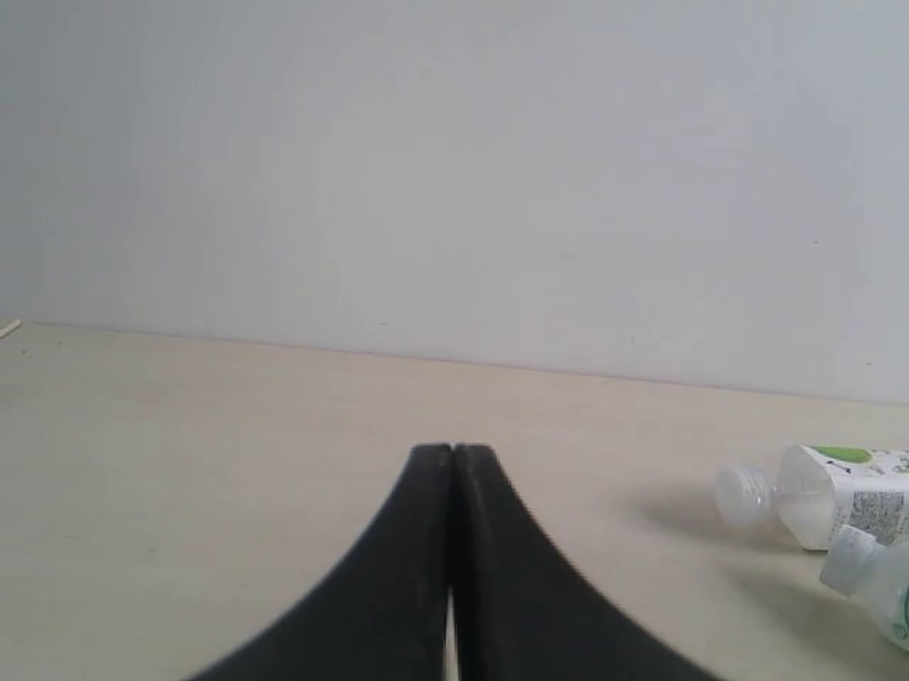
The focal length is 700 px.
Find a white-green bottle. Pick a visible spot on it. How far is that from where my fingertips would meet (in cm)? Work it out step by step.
Where the fingertips would meet: at (461, 495), depth ≈ 12.0 cm
White-green bottle: at (828, 488), depth ≈ 47.3 cm
Ahead = object depth − fingertip depth = 47.3 − 12.0 = 35.3 cm
Right of the fingertips ≈ 25.1 cm
Down from the fingertips ≈ 8.9 cm
Total distance = √(ahead² + right² + down²) = √(35.3² + 25.1² + 8.9²) = 44.2 cm
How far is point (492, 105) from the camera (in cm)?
62.1
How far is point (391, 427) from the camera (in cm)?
58.7
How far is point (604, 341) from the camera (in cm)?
72.0
